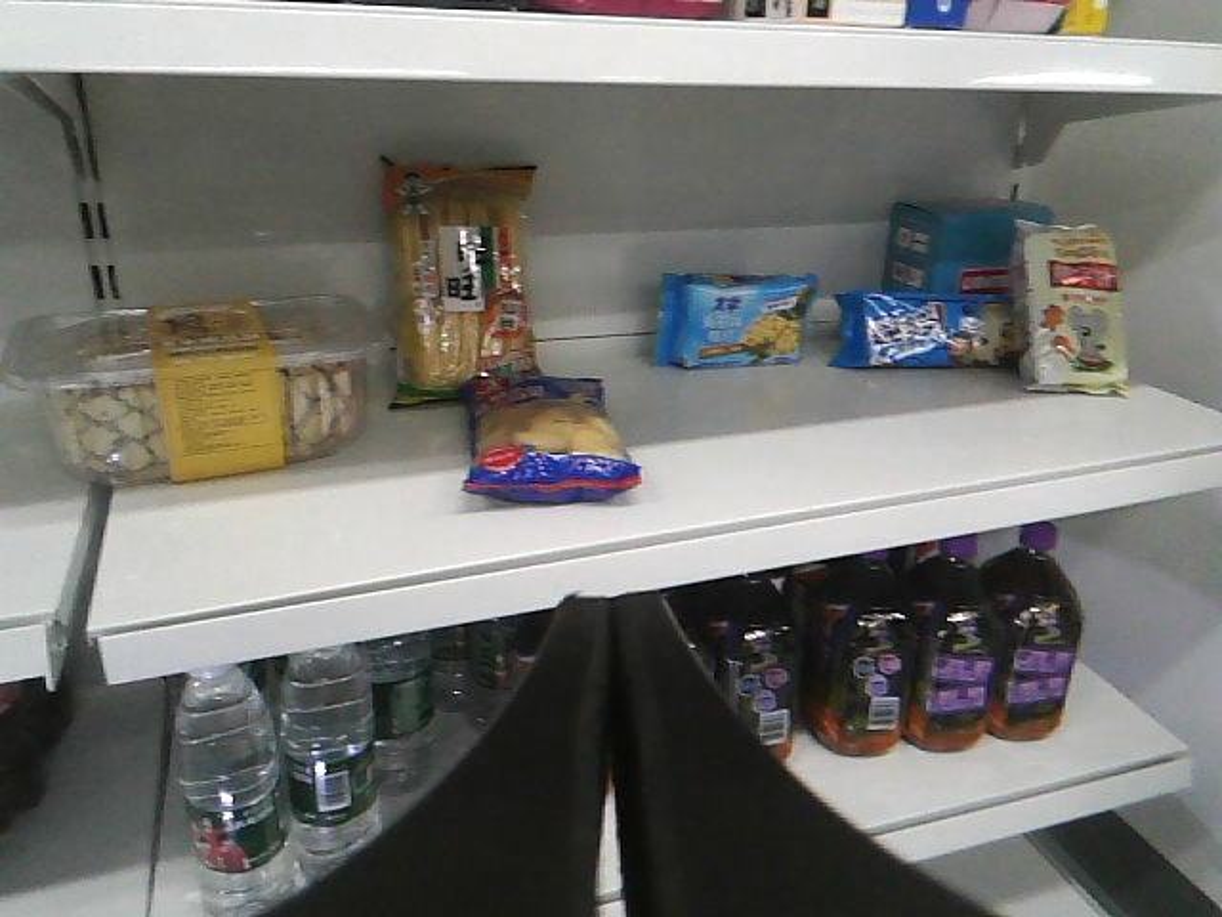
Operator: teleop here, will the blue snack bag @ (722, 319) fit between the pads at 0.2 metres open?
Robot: Yes.
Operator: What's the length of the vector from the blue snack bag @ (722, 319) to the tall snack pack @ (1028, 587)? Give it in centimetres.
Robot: About 35.8 centimetres.
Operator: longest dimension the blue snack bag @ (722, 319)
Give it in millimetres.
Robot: About 141 millimetres.
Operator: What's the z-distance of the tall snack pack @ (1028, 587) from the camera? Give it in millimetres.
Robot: About 833 millimetres.
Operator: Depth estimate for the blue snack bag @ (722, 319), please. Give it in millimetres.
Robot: About 870 millimetres.
